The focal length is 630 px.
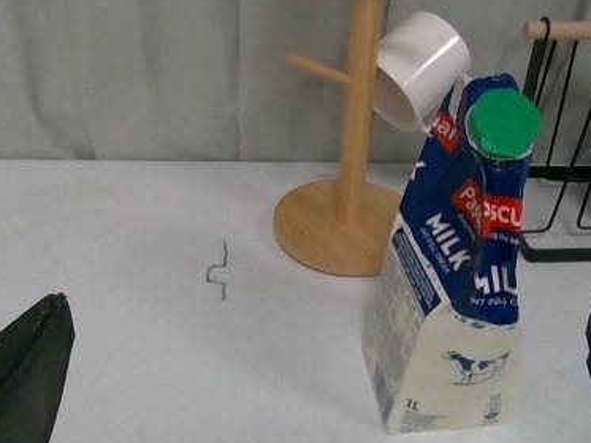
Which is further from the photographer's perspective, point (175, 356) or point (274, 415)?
point (175, 356)

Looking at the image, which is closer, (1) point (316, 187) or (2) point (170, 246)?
(2) point (170, 246)

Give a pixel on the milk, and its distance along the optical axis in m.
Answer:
(453, 271), 0.330 m

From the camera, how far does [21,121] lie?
587 mm

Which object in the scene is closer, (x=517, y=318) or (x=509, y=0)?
(x=517, y=318)

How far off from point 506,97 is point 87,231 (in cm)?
37.8

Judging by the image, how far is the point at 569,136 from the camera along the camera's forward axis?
0.601 meters

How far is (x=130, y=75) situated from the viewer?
1.808ft

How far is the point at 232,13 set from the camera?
52.2cm

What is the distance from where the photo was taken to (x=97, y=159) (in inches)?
24.83

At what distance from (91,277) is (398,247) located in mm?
251

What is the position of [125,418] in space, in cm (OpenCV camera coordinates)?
(-10.3, 11.9, 38.9)

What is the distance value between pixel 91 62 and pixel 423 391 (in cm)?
38.5

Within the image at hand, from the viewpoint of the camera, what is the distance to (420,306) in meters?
0.341

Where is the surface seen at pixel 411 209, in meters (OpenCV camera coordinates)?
(0.067, -0.007, 0.372)

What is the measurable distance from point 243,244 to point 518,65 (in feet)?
0.965

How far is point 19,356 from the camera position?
8.2 centimetres

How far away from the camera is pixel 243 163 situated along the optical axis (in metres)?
0.638
